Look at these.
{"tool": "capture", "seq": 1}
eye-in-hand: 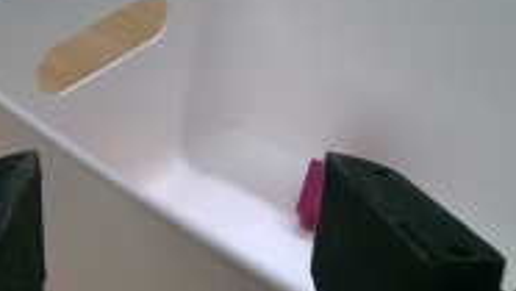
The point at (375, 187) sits 3.6 inches from the camera.
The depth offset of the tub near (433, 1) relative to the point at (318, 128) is -2.9 inches.
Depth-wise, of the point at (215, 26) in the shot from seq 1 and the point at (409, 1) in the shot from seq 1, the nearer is the point at (409, 1) in the shot from seq 1.
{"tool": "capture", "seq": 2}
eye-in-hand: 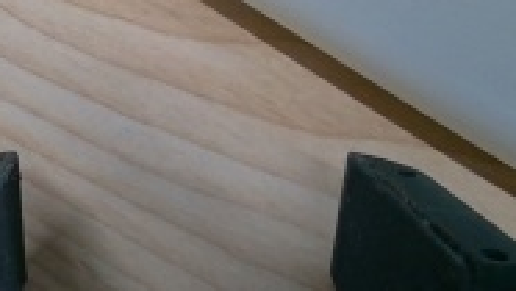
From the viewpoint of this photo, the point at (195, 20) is 5.4 inches away.
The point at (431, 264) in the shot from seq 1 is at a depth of 3.0 inches.
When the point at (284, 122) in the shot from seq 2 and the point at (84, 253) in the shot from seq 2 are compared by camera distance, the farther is the point at (284, 122) in the shot from seq 2.
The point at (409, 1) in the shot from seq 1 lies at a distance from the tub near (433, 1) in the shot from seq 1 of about 0.4 inches.
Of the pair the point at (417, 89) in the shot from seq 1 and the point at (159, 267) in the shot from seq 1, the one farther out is the point at (417, 89) in the shot from seq 1.
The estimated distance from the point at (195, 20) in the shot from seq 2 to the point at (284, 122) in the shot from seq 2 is 1.3 inches.
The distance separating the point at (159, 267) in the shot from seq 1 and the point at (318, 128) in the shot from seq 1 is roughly 8.0 inches.
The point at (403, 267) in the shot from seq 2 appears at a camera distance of 3.2 inches.
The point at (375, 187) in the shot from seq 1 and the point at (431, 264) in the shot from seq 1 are 0.7 inches apart.
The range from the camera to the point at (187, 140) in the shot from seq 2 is 4.8 inches.
